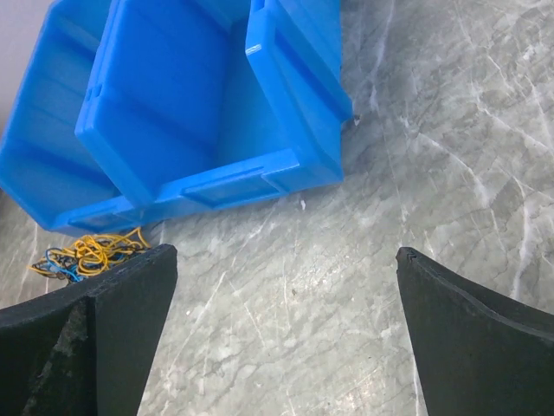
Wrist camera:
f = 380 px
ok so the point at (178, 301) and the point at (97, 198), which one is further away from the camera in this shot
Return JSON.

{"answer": "point at (97, 198)"}

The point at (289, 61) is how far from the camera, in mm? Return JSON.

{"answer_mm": 198}

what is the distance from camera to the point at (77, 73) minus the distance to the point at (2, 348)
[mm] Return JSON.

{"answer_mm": 351}

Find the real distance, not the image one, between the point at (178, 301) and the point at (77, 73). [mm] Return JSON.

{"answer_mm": 278}

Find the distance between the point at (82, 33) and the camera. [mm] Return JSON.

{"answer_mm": 419}

